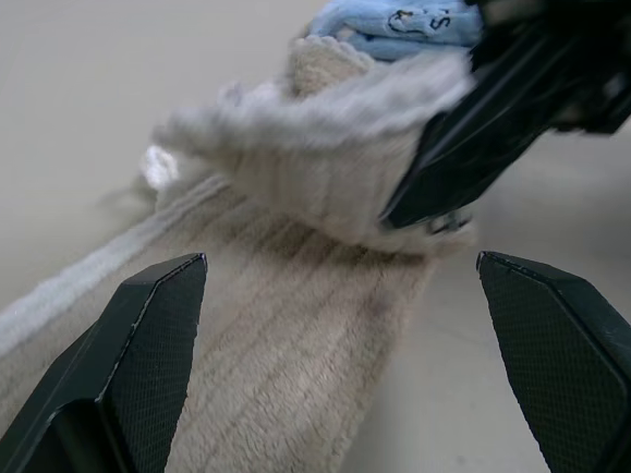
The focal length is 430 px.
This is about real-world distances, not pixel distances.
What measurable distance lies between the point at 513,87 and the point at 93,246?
0.157 m

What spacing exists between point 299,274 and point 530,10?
0.364 feet

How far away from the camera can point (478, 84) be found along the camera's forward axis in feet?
0.396

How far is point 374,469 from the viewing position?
0.114 m

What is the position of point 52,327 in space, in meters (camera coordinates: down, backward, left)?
(0.029, -0.135, 0.084)

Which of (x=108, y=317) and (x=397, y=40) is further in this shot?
(x=397, y=40)

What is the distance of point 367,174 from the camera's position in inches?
4.84

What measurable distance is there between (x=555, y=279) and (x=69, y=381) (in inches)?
3.17

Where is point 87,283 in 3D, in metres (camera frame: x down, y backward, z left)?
(0.017, -0.150, 0.081)

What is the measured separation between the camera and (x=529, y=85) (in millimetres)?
119

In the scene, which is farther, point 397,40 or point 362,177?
point 397,40

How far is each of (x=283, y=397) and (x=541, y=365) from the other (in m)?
0.072

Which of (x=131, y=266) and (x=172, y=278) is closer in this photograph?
(x=172, y=278)

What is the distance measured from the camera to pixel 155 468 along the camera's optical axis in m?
0.069

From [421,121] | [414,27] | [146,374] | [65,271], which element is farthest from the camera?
[414,27]

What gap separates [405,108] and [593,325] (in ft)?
0.233

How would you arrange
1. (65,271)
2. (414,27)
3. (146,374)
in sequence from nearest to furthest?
1. (146,374)
2. (65,271)
3. (414,27)

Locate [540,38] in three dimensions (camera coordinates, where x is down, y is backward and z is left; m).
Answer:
(-0.057, -0.123, -0.064)

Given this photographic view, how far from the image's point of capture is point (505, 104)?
0.384 feet

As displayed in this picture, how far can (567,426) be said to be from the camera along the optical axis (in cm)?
7.1

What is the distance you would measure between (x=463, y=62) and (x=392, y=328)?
8.7 centimetres

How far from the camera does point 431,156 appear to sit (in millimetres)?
115

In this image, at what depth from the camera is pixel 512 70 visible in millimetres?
120
